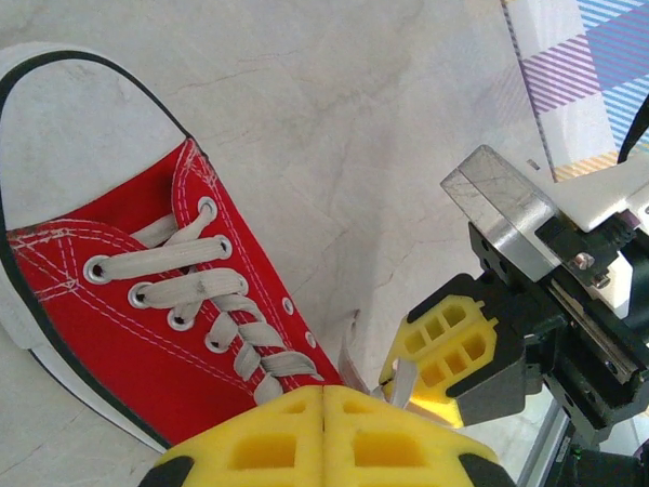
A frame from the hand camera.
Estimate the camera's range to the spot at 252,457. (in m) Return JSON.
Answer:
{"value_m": 0.072}
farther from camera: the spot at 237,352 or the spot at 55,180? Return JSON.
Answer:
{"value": "spot at 237,352"}
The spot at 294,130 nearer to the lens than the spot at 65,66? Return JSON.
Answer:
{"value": false}
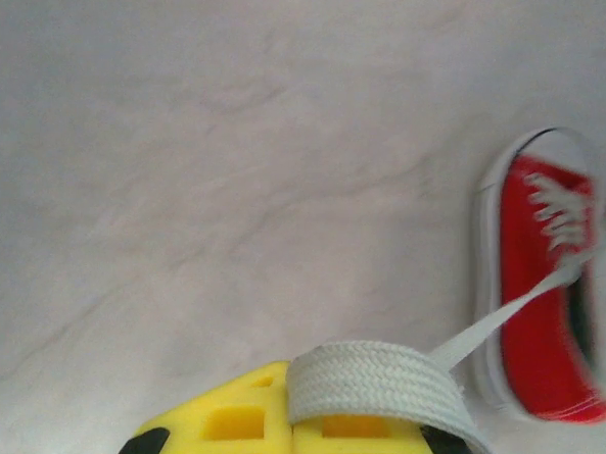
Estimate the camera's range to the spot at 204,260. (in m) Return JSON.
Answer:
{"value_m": 0.316}
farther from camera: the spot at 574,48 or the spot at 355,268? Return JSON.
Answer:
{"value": "spot at 574,48"}
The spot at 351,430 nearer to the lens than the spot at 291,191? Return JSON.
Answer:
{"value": true}
